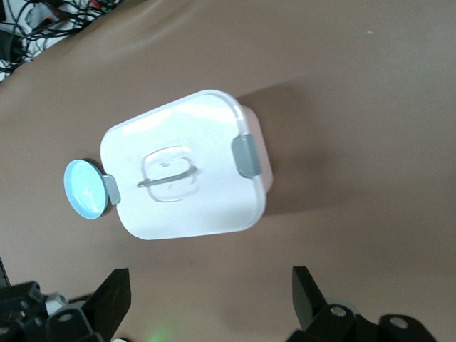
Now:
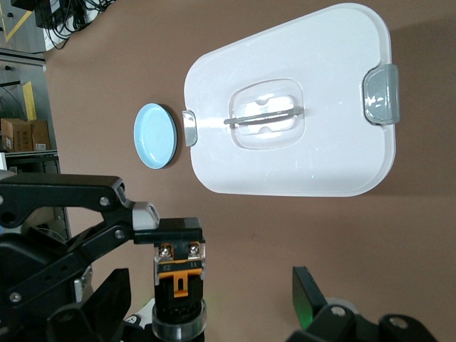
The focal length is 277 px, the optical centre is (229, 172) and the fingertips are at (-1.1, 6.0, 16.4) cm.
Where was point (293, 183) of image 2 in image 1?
[201, 225]
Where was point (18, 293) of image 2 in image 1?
out of view
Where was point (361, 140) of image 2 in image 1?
[239, 188]
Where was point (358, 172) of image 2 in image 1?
[243, 211]
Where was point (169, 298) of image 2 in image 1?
out of view
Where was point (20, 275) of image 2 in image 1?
out of view
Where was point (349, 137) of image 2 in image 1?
[231, 187]
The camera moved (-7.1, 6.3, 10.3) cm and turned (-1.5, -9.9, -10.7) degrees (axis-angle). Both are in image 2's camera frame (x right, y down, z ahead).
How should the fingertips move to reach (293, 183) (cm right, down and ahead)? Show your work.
In image 1: (201, 225)
Lens distortion: small
Without the rotation = (201, 225) rotated by (1.5, 9.9, 10.7) degrees = (240, 216)
Disparity in x = 240 - 293 = -53 px
Pixels from centre = 240 - 229 = 11 px
Depth = (focal length · move right - pixels from centre · move ahead) / disparity = (277 · (-7.1) - 11 · 10.3) / (-53) = (-1966.7 - 113.3) / (-53) = -2080 / (-53) = 39.2 cm
Right of the camera = (x - centre x) · depth / focal length = (293 - 229) · 39.2 / 277 = 9.1 cm
Down from the camera = (y - centre y) · depth / focal length = (183 - 172) · 39.2 / 277 = 1.6 cm
Offset = (right, down, depth) - fingertips = (9.1, 1.6, 39.2) - (-1.1, 6.0, 16.4) = (10.2, -4.4, 22.8) cm
If I closed now, would that point be between the fingertips? no
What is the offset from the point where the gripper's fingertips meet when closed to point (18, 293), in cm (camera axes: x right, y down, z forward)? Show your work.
In image 1: out of view, so can't triangulate
Depth by eye ≈ 20.8 cm
Right of the camera ≈ -16.0 cm
Down from the camera ≈ 9.2 cm
Offset = (right, down, depth) - fingertips = (-16.0, 9.2, 20.8) - (-1.1, 6.0, 16.4) = (-14.9, 3.2, 4.4) cm
If I closed now, would that point be between the fingertips? no
